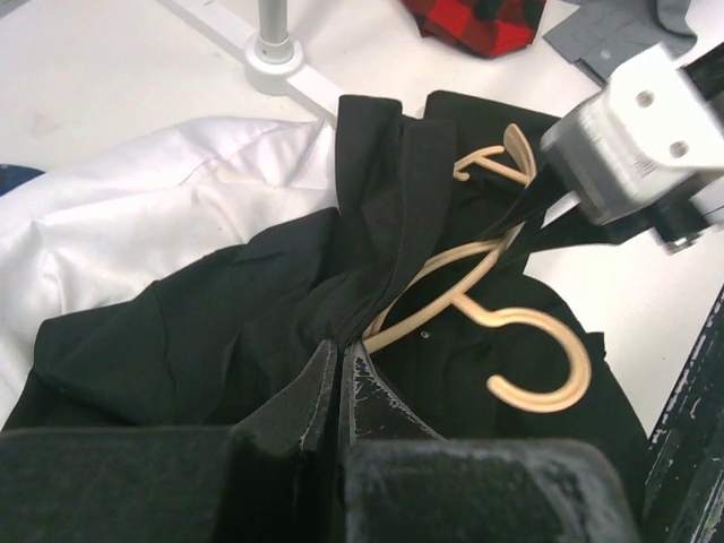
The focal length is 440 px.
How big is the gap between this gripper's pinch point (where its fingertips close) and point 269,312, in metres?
0.12

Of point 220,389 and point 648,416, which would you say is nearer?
point 220,389

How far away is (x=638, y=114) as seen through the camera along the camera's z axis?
0.14m

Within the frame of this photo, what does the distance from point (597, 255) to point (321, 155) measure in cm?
27.6

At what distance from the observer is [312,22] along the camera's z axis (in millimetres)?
461

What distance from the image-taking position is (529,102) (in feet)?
1.52

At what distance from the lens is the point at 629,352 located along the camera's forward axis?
39.2 centimetres

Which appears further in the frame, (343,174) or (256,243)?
(343,174)

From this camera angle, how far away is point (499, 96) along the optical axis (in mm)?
461

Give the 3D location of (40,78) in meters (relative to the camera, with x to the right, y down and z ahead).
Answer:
(-0.304, -0.183, 0.404)

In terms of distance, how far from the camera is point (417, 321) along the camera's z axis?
266mm

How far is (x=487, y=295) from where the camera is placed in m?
0.31

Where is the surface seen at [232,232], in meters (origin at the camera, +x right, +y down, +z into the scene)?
(-0.090, -0.029, 0.294)

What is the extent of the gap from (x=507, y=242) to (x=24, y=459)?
28.6cm

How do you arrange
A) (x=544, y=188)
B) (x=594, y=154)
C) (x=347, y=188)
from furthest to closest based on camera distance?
(x=347, y=188) > (x=544, y=188) > (x=594, y=154)

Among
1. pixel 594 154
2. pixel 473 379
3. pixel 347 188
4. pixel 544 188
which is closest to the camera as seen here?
pixel 594 154

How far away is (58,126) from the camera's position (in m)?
0.39

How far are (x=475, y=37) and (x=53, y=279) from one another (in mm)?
447

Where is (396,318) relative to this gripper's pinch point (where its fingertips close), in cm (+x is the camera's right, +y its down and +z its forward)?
(2.7, 0.3, 13.8)

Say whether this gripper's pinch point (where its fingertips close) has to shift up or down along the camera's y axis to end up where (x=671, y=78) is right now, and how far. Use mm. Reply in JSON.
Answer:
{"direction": "up", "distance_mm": 91}

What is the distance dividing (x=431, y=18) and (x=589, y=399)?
15.60 inches

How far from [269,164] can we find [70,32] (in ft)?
0.94

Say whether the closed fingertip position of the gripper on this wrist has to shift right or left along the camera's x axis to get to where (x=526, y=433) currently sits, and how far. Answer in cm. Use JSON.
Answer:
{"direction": "right", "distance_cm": 2.0}

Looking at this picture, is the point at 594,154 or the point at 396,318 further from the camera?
the point at 396,318

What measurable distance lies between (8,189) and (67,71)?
156 millimetres

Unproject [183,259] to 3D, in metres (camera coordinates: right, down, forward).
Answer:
(-0.121, -0.010, 0.289)

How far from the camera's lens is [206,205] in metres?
0.29
